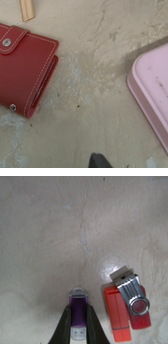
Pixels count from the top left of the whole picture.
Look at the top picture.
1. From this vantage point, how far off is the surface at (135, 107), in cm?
Looks like 20.1 cm.
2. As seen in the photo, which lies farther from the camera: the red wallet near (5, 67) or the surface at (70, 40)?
It would be the surface at (70, 40).
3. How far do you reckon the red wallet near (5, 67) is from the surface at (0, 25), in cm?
They're about 5.7 cm apart.
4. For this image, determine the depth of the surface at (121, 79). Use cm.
21.1 cm or so.
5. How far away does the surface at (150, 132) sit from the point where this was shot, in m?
Its depth is about 0.194 m.
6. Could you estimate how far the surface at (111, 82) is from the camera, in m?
Roughly 0.210 m.
